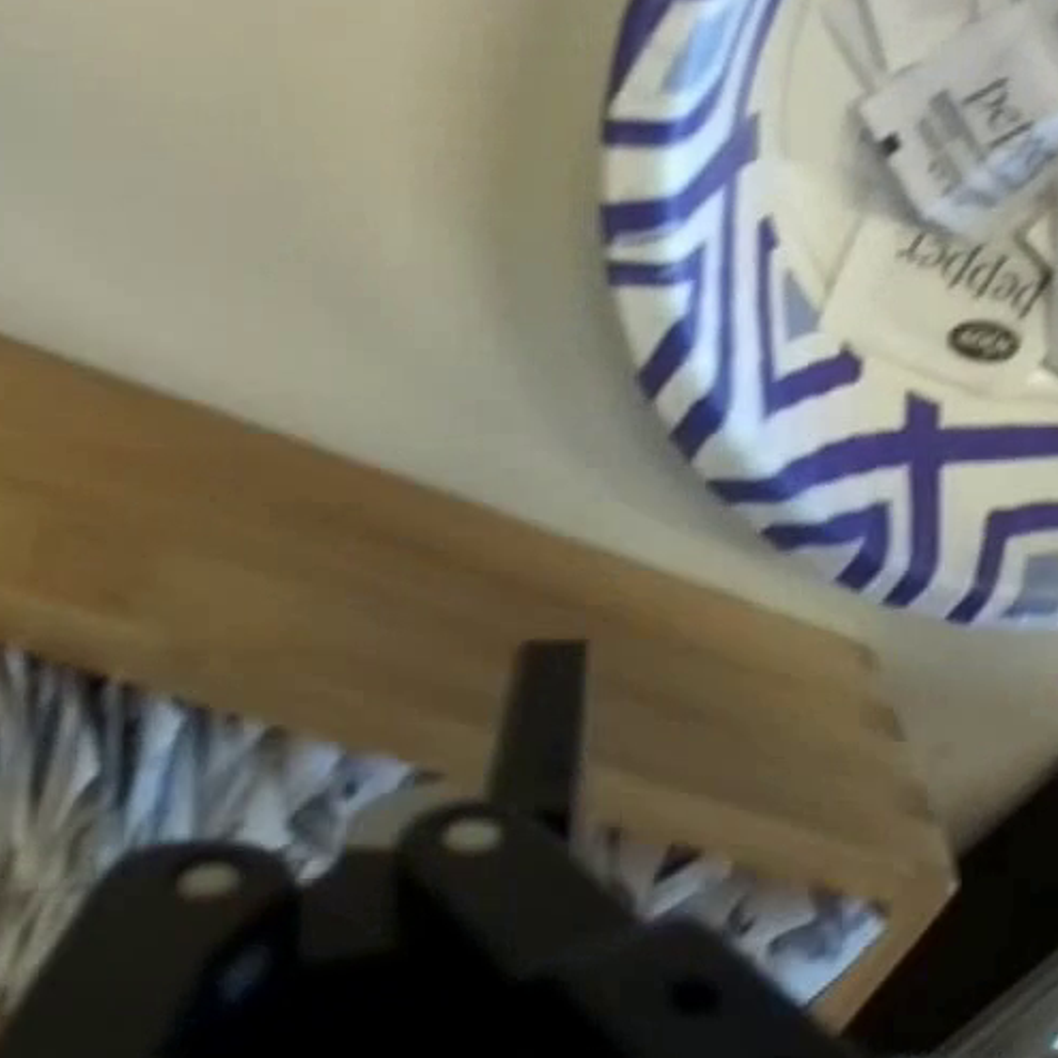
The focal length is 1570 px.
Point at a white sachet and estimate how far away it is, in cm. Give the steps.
Pixel: (937, 300)
Edge pixels: (843, 265), (1042, 332)
Apparent span = √((1042 - 843)² + (332 - 265)²) = 210 px
Real span ≈ 3.5 cm
Distance from the camera = focal length × real span / apparent span = 1570 × 3.5 / 210 = 26.2 cm
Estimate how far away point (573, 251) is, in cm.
24.0
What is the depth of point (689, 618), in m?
0.269
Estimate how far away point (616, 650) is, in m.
0.251
